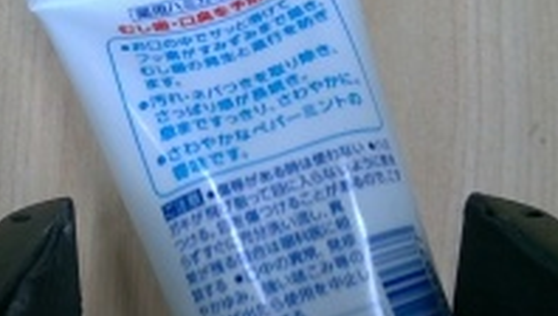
The camera sees the white tube seen at column 255, row 136 at a depth of 4 inches.
The depth of the point at column 505, row 49 is 5 inches.
The estimated distance from the white tube seen at column 255, row 136 to the point at column 505, row 49 is 3 inches.
The estimated depth of the point at column 46, row 21 from the camera is 4 inches.
The offset in depth of the point at column 164, row 235 relative to the point at column 18, row 297 is 1 inch.
Judging by eye, the point at column 80, row 7 is 4 inches from the camera.
Between the point at column 18, row 297 and the point at column 80, row 7, the distance is 2 inches.
